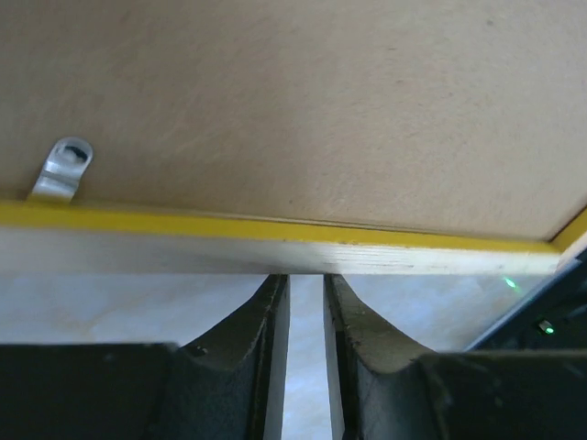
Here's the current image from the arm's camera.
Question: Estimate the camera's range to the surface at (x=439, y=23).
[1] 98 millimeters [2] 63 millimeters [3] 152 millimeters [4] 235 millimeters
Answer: [1] 98 millimeters

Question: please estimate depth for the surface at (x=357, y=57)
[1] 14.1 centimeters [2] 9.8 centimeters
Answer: [2] 9.8 centimeters

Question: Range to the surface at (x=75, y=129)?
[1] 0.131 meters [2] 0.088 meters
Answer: [2] 0.088 meters

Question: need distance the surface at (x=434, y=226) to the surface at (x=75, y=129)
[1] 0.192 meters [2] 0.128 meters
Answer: [2] 0.128 meters

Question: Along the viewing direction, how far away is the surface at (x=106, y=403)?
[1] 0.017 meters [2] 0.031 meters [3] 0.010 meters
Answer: [2] 0.031 meters

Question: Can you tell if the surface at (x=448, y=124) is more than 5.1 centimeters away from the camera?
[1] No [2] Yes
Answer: [2] Yes

